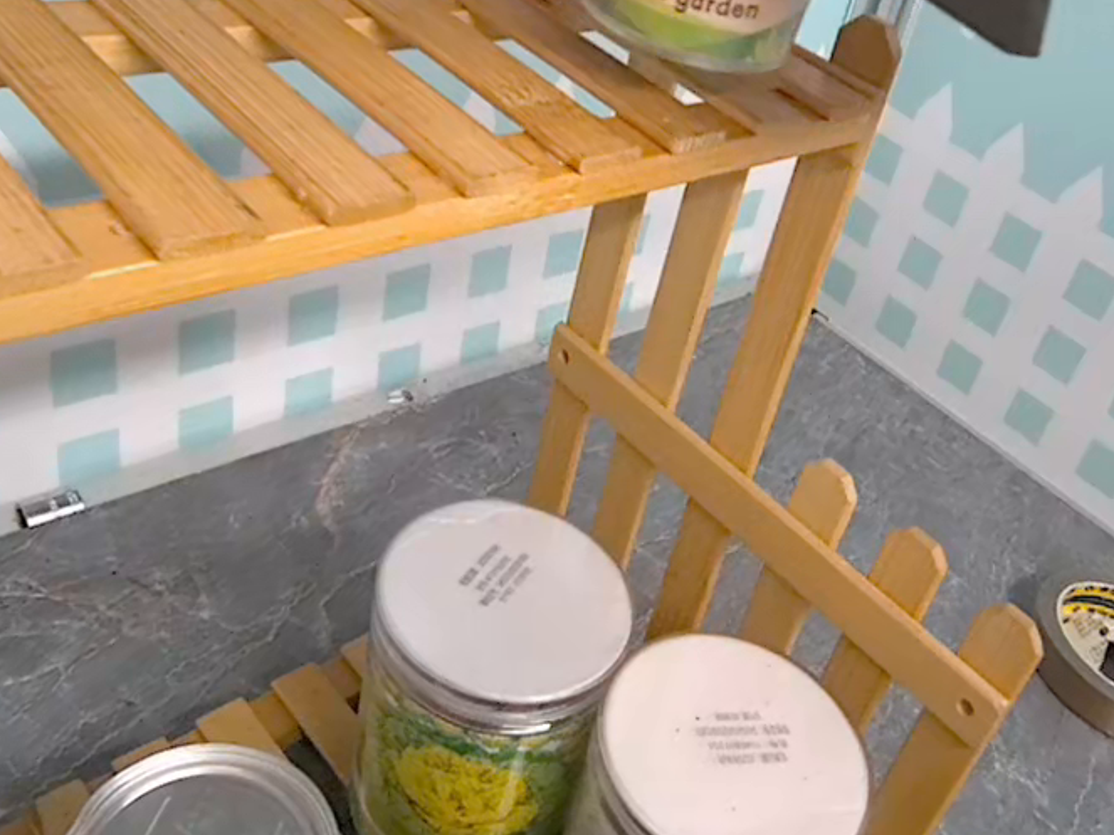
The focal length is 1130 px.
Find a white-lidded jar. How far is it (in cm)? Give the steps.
Location: (506, 610)
Endpoints: (366, 677), (593, 710)
Size in the image = sqrt((593 - 366)^2 + (710 - 677)^2) = 229 px
True size: about 7.1 cm
Distance from the camera = focal length * true size / size in the image = 1130 * 7.1 / 229 = 35.0 cm
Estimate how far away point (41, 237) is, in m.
0.17
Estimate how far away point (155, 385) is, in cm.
56.3
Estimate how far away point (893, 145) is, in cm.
82.8
